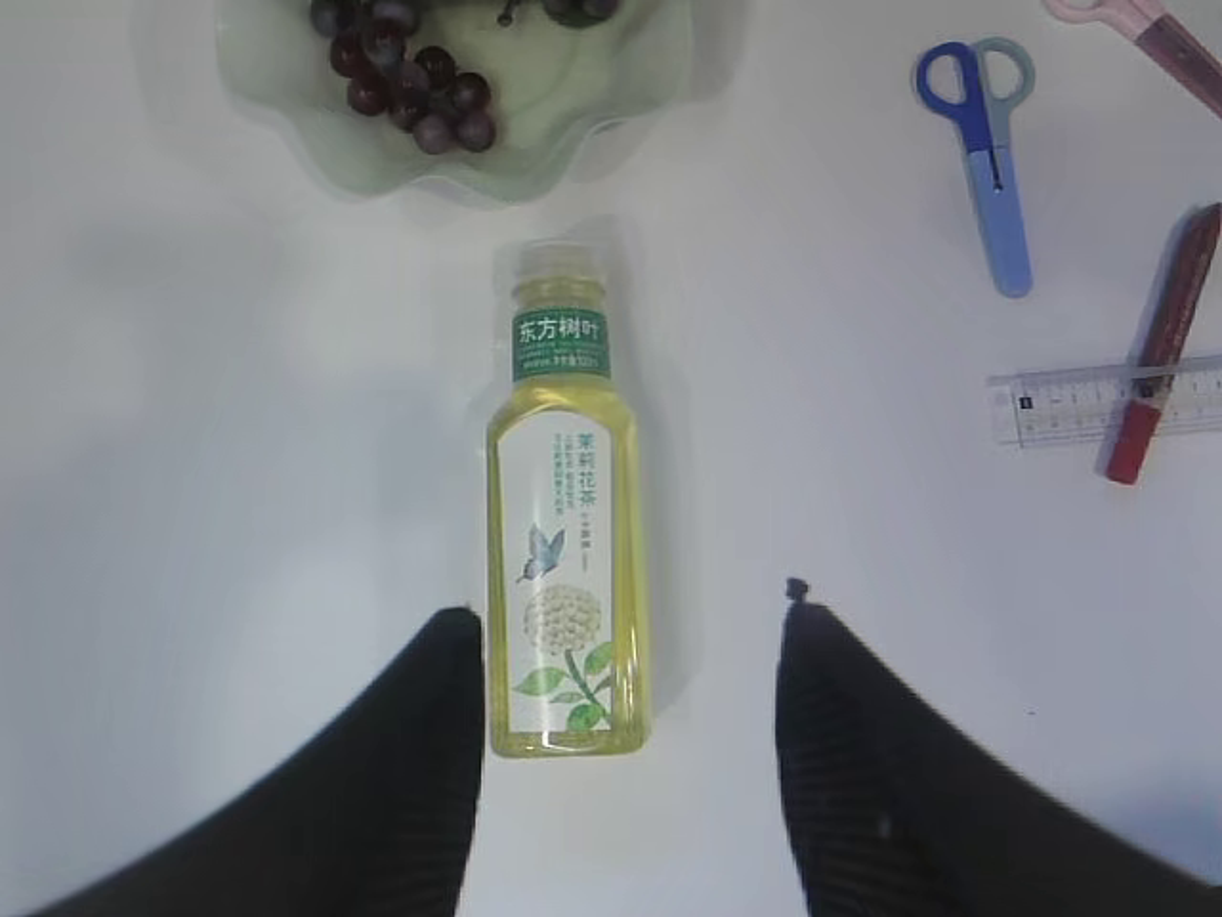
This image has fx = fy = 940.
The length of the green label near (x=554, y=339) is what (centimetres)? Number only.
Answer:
3.9
